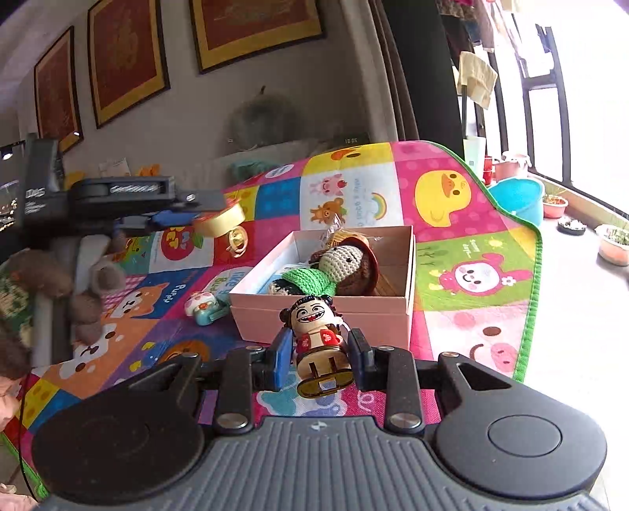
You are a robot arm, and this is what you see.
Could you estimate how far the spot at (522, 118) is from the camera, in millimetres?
2315 millimetres
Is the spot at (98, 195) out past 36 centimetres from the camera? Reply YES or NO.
NO
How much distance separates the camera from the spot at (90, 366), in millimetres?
330 millimetres
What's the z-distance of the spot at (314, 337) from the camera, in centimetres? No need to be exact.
13 centimetres
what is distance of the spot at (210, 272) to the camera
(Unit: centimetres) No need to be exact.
57 centimetres
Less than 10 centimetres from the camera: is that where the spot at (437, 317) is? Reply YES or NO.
NO
